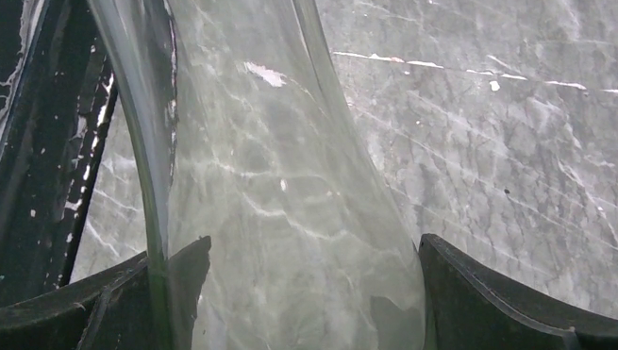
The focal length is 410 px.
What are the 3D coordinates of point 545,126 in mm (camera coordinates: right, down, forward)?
(160, -32, 271)

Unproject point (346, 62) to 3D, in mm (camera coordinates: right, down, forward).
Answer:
(26, -77, 286)

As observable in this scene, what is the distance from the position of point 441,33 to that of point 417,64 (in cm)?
3.0

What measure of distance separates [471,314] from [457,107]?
206 millimetres

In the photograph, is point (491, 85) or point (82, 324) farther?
point (491, 85)

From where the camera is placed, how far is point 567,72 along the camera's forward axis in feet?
0.92

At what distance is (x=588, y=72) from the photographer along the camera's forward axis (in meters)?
0.28

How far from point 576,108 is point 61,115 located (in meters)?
0.35

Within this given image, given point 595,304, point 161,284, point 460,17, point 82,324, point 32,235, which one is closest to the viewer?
point 82,324

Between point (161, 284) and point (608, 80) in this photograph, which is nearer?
point (161, 284)

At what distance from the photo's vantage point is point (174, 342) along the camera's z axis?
0.380 feet

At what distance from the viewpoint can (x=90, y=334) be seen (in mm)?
83

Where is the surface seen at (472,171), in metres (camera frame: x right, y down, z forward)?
(0.107, -0.002, 0.265)

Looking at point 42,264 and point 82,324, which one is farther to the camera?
point 42,264

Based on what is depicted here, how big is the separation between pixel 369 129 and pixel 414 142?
31 mm

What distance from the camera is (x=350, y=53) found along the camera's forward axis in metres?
0.29

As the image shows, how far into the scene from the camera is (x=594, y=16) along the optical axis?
11.37 inches

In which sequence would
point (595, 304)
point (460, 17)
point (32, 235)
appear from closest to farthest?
point (595, 304) → point (32, 235) → point (460, 17)

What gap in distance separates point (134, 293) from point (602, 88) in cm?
31.5

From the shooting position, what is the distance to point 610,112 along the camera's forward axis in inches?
10.70

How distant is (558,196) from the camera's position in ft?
0.85

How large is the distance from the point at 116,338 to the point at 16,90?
0.26m

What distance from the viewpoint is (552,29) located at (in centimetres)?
28.7
